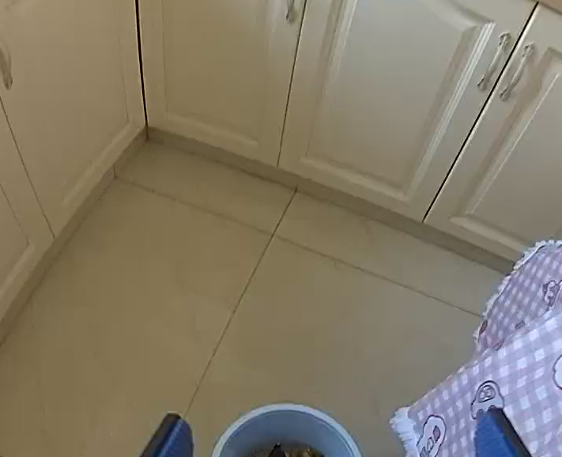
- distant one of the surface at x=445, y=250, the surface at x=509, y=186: the surface at x=445, y=250
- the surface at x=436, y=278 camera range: 122.2 centimeters
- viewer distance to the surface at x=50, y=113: 90.4 centimeters
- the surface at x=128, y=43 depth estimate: 107.4 centimeters
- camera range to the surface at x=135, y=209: 127.0 centimeters
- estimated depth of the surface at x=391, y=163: 112.8 centimeters
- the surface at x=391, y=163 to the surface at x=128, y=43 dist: 69.7 centimeters
